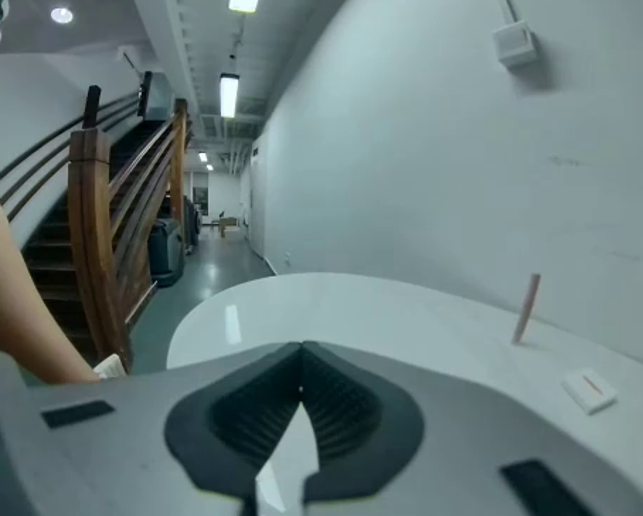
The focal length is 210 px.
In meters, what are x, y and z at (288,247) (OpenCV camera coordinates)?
(-0.317, -0.098, 2.013)

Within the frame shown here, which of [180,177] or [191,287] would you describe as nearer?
[191,287]

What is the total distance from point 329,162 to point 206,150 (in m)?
3.652

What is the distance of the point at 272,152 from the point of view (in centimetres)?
243.6

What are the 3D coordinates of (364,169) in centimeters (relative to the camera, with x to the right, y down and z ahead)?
(19.1, -37.7, 86.4)

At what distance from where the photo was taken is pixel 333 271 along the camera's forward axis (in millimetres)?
1195

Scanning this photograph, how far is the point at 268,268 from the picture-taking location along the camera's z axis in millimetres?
3009

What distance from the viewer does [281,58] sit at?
1790mm

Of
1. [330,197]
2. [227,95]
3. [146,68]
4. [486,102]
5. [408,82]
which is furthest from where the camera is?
[146,68]

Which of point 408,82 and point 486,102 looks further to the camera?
point 408,82

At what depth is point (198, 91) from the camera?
2.317m

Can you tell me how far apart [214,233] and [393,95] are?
443.4 cm

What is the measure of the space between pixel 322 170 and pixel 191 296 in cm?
180.4

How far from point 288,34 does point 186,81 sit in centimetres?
138.6

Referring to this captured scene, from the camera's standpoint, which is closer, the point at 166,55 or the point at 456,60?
the point at 456,60

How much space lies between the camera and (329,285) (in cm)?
52.9

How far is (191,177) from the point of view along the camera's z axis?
11.953 ft

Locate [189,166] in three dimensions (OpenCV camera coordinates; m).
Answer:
(-2.642, -1.792, 3.551)

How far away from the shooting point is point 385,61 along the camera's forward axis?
2.068 ft

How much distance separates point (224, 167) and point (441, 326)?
4580 mm

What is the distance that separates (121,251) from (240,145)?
130.61 inches

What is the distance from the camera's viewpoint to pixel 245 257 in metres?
3.479

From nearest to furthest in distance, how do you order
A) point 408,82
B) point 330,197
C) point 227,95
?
point 408,82 → point 330,197 → point 227,95
